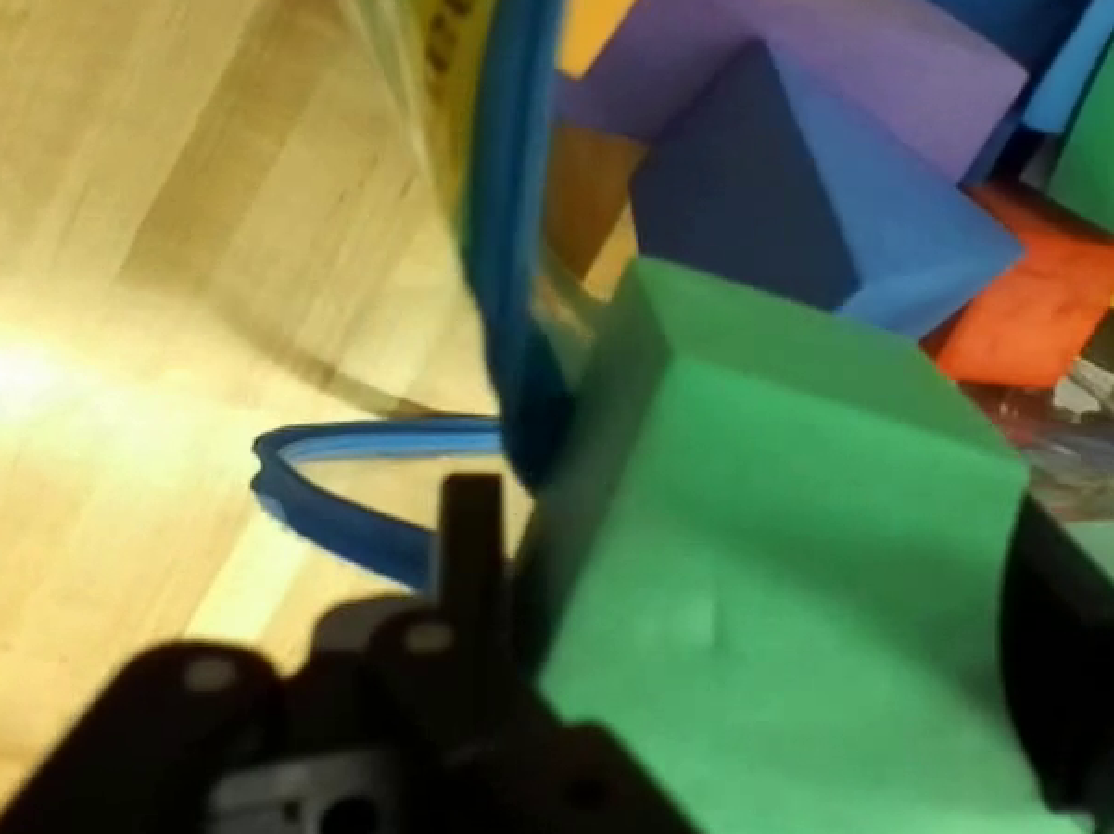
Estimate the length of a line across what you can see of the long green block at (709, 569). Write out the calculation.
True span: about 4.6 cm
Edges: (541, 568), (1001, 573)
Apparent span = sqrt((1001 - 541)^2 + (573 - 568)^2) = 460 px
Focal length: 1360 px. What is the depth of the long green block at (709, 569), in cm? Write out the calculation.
Depth = focal length * true span / apparent span = 1360 * 4.6 / 460 = 13.6 cm
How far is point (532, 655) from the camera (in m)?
0.14
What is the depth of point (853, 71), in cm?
26.1
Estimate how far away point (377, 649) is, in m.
0.12
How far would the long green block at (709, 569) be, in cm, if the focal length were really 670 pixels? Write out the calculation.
Depth = focal length * true span / apparent span = 670 * 4.6 / 460 = 6.7 cm
